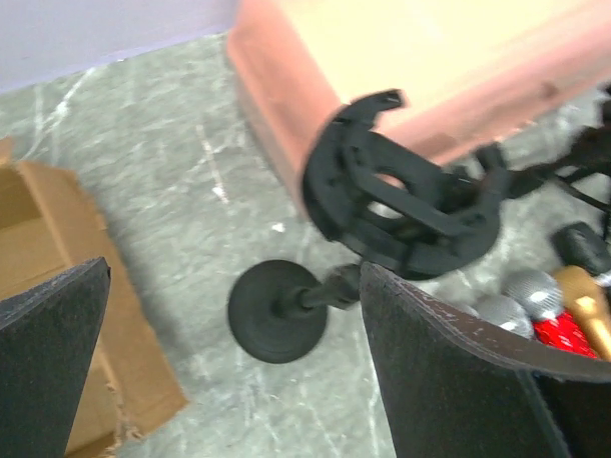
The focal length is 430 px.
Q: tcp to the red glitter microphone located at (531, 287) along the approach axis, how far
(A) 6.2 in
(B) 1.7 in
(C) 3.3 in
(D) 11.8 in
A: (A)
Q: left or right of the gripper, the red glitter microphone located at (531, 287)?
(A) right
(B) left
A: (A)
